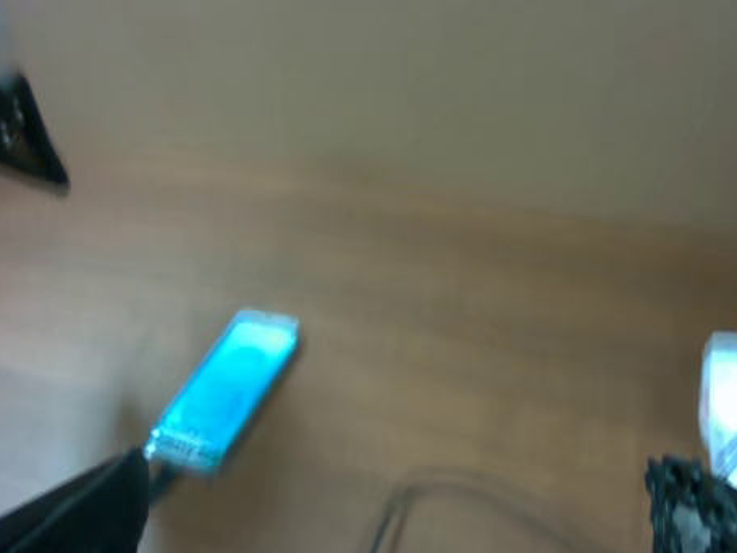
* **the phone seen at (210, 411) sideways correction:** Left: 15.5cm.
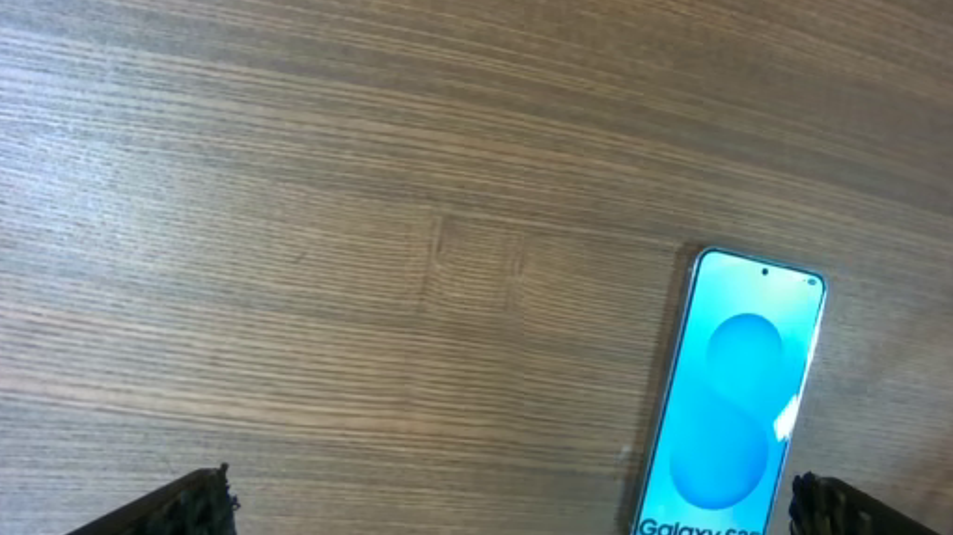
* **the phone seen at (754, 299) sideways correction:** Right: 10.7cm.
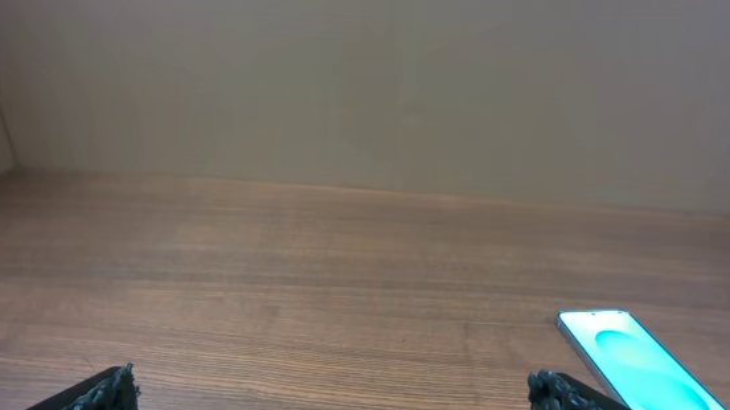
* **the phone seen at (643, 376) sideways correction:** Right: 22.9cm.
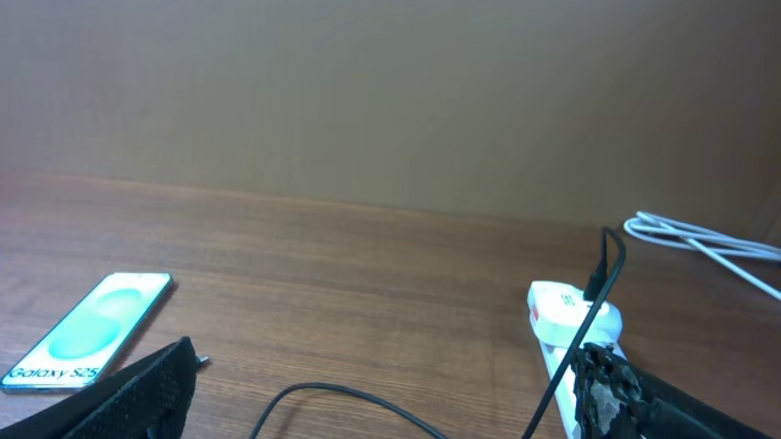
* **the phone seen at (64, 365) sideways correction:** Left: 25.2cm.
